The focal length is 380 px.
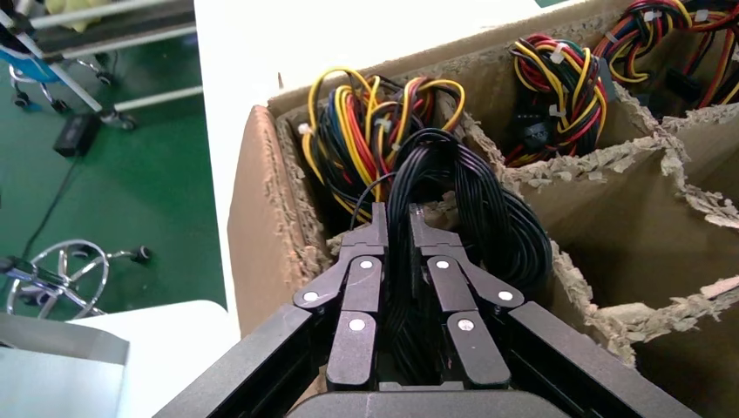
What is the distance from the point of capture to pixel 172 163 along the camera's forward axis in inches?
55.46

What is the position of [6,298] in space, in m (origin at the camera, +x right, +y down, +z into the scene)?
(-1.194, 0.278, 1.231)

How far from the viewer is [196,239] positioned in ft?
4.089

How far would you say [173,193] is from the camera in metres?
1.343

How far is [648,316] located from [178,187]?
4.768ft

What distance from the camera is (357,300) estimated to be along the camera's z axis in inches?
3.84

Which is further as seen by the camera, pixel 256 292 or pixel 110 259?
pixel 110 259

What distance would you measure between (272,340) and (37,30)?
164.2cm

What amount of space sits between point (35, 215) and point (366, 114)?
5.622 ft

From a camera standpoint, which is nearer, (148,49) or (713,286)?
(713,286)

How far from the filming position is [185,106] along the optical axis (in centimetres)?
153.2

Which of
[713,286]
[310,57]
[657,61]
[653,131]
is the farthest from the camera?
[310,57]

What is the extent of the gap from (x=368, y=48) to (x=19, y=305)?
1.370 meters

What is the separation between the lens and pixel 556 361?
0.273 ft

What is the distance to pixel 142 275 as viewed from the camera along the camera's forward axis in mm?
1207

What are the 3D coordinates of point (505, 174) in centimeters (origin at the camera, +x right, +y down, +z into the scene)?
(6.5, -1.9, 18.5)

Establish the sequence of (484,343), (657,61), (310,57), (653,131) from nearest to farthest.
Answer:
(484,343)
(653,131)
(657,61)
(310,57)

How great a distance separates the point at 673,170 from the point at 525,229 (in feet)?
0.327

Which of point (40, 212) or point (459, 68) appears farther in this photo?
point (40, 212)

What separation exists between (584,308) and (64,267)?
1455mm

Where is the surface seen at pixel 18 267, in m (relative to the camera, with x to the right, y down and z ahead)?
(-0.973, 0.151, 1.037)

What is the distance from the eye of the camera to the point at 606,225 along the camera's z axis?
0.755 feet

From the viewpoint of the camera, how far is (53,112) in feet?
5.352
